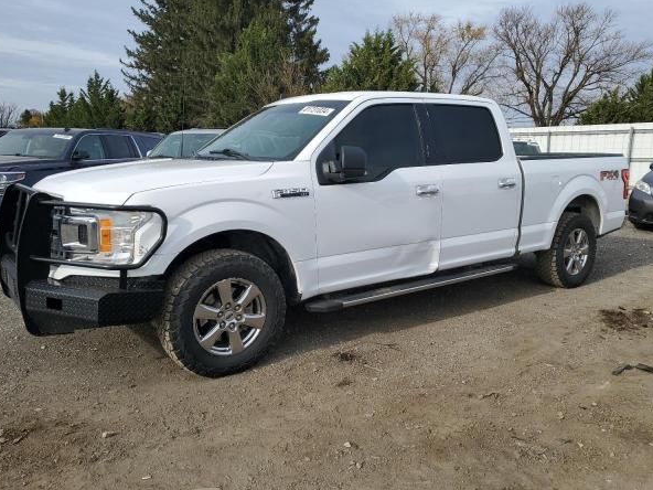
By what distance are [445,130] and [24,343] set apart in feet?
12.6

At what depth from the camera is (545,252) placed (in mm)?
6365

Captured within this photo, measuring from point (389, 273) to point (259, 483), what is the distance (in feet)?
7.56

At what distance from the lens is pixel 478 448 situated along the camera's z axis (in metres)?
3.16

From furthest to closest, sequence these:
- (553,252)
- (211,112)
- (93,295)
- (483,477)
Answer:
(211,112), (553,252), (93,295), (483,477)

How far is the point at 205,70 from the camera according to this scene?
38.5 meters

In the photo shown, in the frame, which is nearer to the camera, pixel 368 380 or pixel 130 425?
pixel 130 425

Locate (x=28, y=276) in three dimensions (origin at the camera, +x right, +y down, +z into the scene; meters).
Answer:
(-1.84, 0.19, 3.70)

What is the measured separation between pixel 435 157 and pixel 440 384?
199cm

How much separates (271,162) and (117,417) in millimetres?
1920

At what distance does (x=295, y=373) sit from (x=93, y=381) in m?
1.34

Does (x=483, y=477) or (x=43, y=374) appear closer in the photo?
(x=483, y=477)

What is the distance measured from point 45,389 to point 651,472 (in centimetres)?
350

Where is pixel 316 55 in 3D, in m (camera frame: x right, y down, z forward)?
(-0.68, -12.19, 38.79)

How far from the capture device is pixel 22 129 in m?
10.7

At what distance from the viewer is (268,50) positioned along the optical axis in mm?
26992

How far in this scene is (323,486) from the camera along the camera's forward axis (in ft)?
9.25

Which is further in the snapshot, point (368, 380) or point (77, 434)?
point (368, 380)

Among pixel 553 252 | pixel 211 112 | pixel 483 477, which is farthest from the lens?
pixel 211 112

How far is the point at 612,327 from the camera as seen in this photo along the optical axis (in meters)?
5.20

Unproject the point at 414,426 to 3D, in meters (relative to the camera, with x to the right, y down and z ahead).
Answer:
(0.49, 1.02, 3.39)

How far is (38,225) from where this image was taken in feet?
12.1

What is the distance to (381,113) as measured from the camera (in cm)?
482
